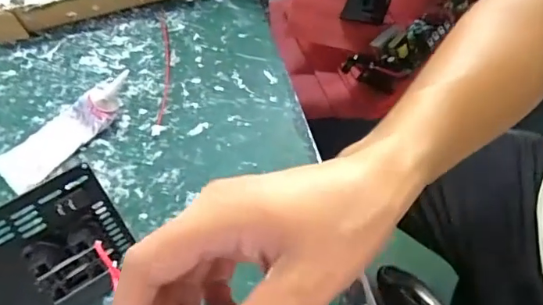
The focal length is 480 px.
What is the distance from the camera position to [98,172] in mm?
401

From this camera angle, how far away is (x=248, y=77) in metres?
0.432

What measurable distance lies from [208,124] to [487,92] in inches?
8.81

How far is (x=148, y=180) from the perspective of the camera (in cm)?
39.3

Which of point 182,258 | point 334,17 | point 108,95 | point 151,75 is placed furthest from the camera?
point 334,17

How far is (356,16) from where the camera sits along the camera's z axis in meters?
0.996

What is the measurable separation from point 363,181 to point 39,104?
329 millimetres

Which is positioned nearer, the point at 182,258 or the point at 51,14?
the point at 182,258

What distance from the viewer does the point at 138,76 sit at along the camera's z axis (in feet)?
1.440

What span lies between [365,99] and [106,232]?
0.726 meters

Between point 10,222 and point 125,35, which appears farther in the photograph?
point 125,35

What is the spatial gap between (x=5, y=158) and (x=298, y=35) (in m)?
0.688

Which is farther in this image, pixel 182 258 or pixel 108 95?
pixel 108 95

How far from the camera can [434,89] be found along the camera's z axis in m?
0.268

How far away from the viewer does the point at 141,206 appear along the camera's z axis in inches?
15.14

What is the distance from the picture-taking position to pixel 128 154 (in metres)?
0.406

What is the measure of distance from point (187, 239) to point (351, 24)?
0.884 meters

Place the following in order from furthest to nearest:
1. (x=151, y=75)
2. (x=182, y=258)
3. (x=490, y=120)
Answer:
1. (x=151, y=75)
2. (x=490, y=120)
3. (x=182, y=258)

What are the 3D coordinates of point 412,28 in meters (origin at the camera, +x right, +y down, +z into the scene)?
(0.302, -0.264, 0.981)

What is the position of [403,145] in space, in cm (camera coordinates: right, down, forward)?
(6.7, -0.4, 23.9)

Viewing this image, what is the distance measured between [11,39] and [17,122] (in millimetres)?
93

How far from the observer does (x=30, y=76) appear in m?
0.444

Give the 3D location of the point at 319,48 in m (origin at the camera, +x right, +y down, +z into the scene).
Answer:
(0.103, -0.223, 1.003)
